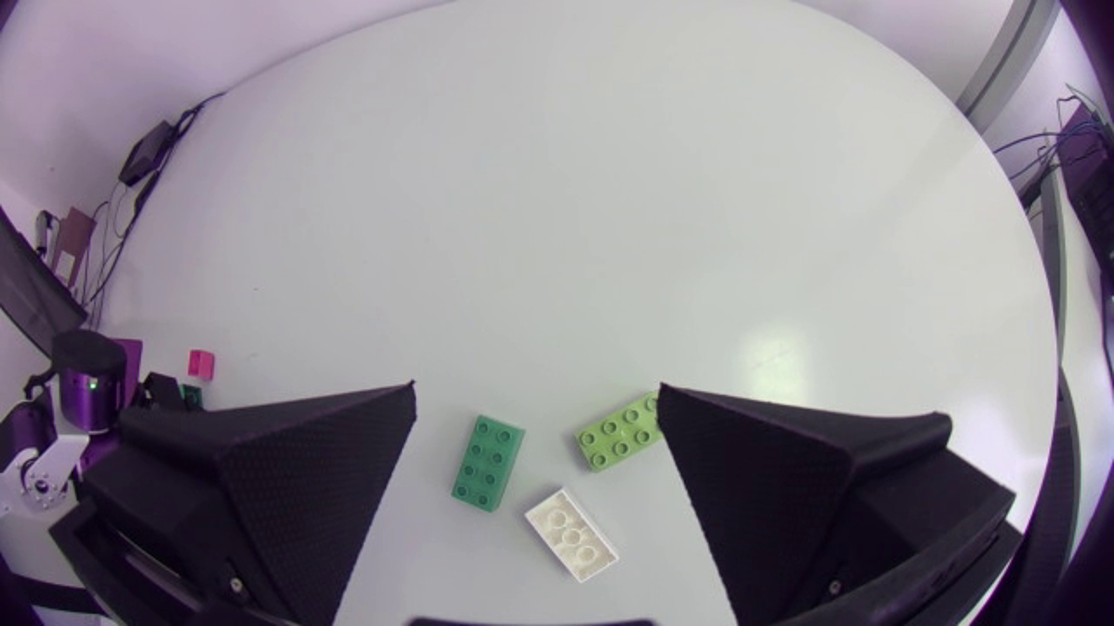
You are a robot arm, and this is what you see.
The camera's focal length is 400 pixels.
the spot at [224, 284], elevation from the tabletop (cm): 0.0
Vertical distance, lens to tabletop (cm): 28.1
